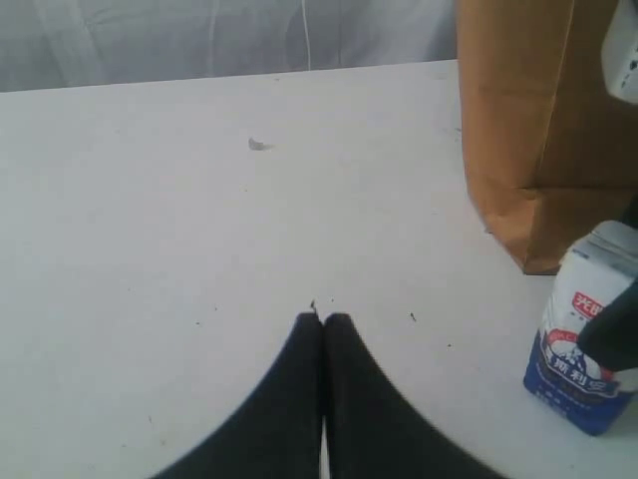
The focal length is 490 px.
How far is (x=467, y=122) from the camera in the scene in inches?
14.28

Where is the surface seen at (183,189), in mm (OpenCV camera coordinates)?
(-126, -27, 465)

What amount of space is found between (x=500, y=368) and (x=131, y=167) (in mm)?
393

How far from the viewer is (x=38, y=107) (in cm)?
65.2

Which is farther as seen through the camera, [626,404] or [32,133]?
[32,133]

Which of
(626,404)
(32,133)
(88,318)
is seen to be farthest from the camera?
(32,133)

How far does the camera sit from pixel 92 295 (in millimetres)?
348

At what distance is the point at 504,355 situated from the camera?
29.5 cm

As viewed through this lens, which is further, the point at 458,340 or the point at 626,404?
the point at 458,340

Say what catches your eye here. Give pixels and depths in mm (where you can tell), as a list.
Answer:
- carton (583, 359)
- bag (528, 130): 321 mm

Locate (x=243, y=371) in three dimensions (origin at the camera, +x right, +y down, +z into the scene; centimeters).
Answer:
(-4.3, 9.1, 29.0)

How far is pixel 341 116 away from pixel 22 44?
1.737 ft

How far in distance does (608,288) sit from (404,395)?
120 millimetres

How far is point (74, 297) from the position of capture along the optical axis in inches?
13.62

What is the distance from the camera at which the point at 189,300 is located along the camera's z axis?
34.0 centimetres

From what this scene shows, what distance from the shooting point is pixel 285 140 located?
1.806 ft

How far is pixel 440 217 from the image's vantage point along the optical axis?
41.7 centimetres

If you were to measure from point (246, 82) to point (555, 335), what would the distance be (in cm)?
57.8
